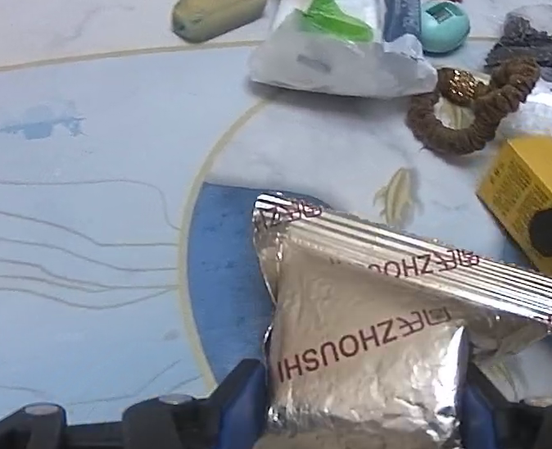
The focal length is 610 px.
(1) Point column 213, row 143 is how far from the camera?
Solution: around 25.8 cm
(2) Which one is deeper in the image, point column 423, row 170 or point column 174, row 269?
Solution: point column 423, row 170
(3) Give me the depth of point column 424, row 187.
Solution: around 26.2 cm
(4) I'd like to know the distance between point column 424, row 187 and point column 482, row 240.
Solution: around 3.5 cm
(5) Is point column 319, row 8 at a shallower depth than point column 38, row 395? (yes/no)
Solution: no
